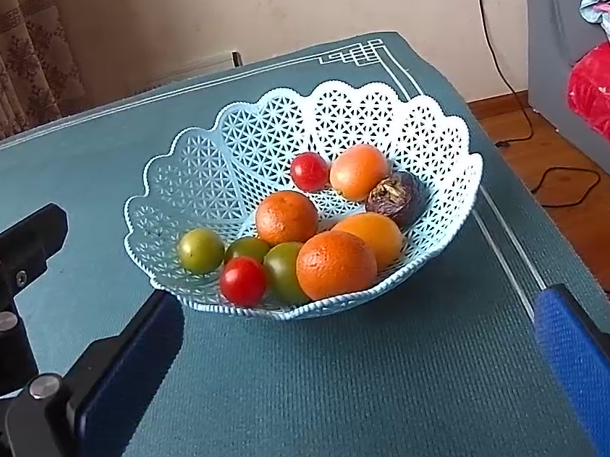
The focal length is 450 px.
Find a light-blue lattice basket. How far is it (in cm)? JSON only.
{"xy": [212, 178], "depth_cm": 31.9}
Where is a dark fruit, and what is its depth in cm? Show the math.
Pixel: (401, 198)
Opposite edges: (376, 185), (422, 210)
Size in pixels = √((422 - 376)² + (210 - 185)²) = 52 px
Physical size ≈ 3.3 cm
Distance from the camera = focal length × physical size / size in pixels = 450 × 3.3 / 52 = 28.6 cm
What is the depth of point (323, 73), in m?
0.521
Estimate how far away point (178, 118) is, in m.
0.485
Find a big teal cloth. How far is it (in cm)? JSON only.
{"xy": [397, 453], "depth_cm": 17.0}
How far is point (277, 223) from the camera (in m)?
0.259
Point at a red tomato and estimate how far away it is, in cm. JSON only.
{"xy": [244, 280], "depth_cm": 22.1}
